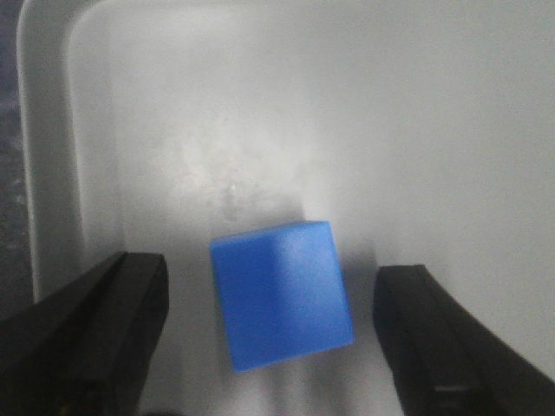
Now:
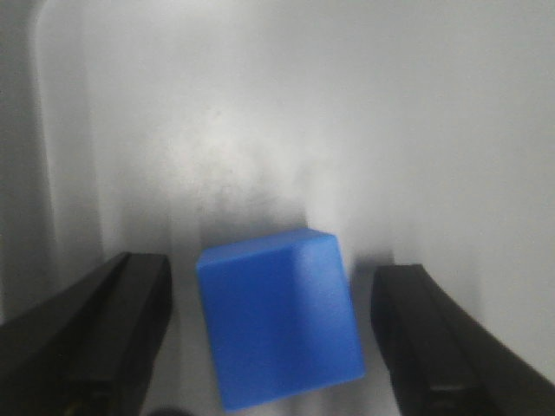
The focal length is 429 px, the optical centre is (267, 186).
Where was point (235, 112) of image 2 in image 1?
[240, 118]
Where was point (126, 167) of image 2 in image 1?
[145, 167]
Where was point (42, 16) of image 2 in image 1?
[73, 36]
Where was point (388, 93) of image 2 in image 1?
[374, 101]
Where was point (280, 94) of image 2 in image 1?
[280, 103]
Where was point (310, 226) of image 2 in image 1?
[306, 218]
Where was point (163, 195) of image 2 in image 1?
[177, 191]
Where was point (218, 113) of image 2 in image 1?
[226, 119]
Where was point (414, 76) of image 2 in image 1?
[398, 87]
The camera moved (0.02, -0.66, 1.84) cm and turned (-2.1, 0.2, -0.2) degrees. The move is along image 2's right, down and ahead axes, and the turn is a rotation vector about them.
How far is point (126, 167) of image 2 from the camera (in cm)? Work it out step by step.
Match in image 1: (145, 167)
Lens distortion: small
Without the rotation = (145, 167) rotated by (2.1, -0.2, 0.2) degrees = (143, 151)
Shift in x = 143 - 126 = 17 px
Pixels from centre = 143 - 267 = -124 px
Depth = (focal length · move right - pixels from centre · move ahead) / shift = (429 · 0.02 - (-124) · 1.84) / 17 = (8.58 - (-228.16)) / 17 = 236.74 / 17 = 13.9 cm
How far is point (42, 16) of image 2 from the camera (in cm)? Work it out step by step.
Match in image 1: (73, 36)
Lens distortion: small
Without the rotation = (73, 36) rotated by (2.1, -0.2, 0.2) degrees = (69, 17)
Shift in x = 69 - 42 = 27 px
Pixels from centre = 69 - 267 = -198 px
Depth = (focal length · move right - pixels from centre · move ahead) / shift = (429 · 0.02 - (-198) · 1.84) / 27 = (8.58 - (-364.32)) / 27 = 372.9 / 27 = 13.8 cm
